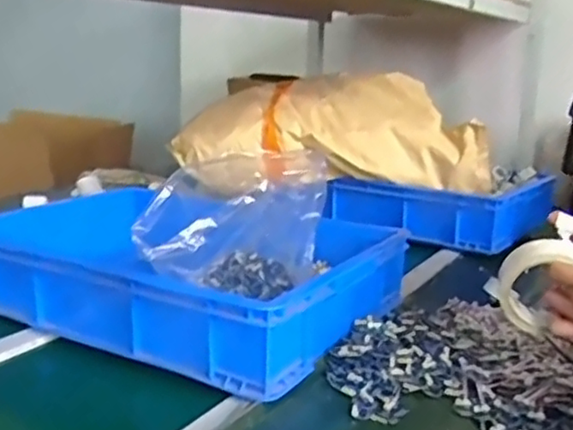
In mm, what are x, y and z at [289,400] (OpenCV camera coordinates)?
(3, 213, 764)

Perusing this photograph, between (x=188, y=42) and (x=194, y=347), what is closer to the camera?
(x=194, y=347)

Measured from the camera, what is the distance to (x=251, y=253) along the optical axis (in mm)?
1013

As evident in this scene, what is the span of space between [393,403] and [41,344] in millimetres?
470

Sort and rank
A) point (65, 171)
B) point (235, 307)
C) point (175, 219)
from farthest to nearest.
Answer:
1. point (65, 171)
2. point (175, 219)
3. point (235, 307)

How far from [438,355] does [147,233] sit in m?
0.40

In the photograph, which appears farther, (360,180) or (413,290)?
(360,180)

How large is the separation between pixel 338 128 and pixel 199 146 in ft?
0.99

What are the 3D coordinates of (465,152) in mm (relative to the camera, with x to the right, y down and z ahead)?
(374, -132, 1394)

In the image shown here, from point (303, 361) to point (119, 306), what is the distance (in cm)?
24.1

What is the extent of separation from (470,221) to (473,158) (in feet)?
0.49

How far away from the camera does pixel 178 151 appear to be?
142.3 centimetres

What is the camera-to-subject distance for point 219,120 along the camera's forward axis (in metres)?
1.41

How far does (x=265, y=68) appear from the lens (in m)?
2.47

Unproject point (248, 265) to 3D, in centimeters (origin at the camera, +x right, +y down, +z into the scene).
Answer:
(-5.7, 7.7, 100.9)

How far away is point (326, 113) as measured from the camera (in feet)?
4.82

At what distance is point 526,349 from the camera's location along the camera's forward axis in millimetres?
894

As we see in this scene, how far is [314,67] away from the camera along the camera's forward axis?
2.35 metres

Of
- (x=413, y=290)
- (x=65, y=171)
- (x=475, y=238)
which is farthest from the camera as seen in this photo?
(x=65, y=171)

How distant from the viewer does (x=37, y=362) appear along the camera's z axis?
90.9 cm

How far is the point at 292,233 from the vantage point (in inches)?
35.29

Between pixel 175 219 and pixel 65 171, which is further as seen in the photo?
pixel 65 171

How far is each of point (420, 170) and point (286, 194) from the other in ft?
2.11
